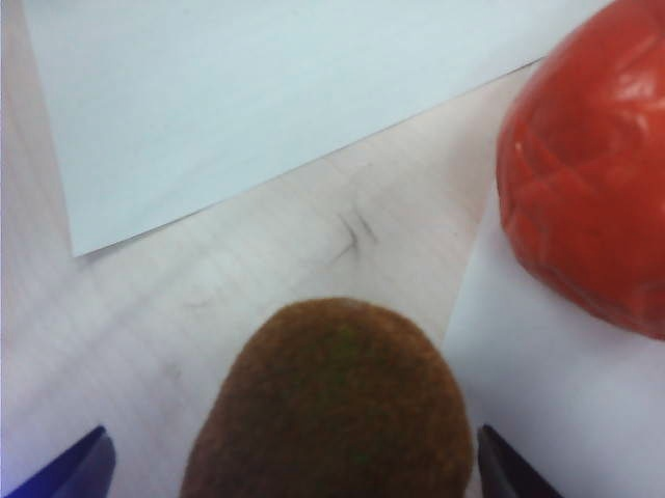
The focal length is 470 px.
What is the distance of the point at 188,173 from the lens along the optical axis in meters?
0.158

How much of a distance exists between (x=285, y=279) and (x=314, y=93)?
2.59 inches

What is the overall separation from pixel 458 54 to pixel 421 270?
3.00 inches

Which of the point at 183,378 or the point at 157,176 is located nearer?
the point at 183,378

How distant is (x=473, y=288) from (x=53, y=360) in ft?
0.415

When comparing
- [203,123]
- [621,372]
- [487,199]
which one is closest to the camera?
[621,372]

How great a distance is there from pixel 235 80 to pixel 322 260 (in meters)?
0.076

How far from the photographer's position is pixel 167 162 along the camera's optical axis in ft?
0.528

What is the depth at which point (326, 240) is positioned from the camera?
0.144 m

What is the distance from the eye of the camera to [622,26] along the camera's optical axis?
83 mm

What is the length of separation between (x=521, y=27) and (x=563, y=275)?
104 mm

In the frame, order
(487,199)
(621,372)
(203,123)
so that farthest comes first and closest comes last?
(203,123)
(487,199)
(621,372)

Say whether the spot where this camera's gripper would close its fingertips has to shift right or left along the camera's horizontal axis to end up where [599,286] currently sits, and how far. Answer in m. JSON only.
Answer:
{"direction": "right", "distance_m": 0.057}

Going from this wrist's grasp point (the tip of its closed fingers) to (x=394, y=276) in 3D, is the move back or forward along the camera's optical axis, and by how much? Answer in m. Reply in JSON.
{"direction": "forward", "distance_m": 0.042}

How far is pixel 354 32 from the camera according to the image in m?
0.167

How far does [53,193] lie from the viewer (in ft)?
0.535

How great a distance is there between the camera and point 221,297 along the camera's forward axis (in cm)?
14.3

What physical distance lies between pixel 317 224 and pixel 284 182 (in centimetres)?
1.9

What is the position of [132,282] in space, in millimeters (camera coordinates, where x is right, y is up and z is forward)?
(-64, -11, 148)

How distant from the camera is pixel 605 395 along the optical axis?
0.120 metres

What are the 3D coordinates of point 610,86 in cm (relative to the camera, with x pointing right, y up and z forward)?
(4.5, 2.7, 7.8)

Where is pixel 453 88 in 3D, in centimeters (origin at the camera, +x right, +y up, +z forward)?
(3.8, 5.2, 15.5)

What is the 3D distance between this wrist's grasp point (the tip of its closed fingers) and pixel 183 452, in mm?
51

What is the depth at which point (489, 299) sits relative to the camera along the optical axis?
0.132m

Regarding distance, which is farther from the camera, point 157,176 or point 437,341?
point 157,176

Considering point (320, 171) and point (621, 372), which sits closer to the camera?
point (621, 372)

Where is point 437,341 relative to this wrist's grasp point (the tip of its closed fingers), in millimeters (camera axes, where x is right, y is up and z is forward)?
(36, 11, 34)
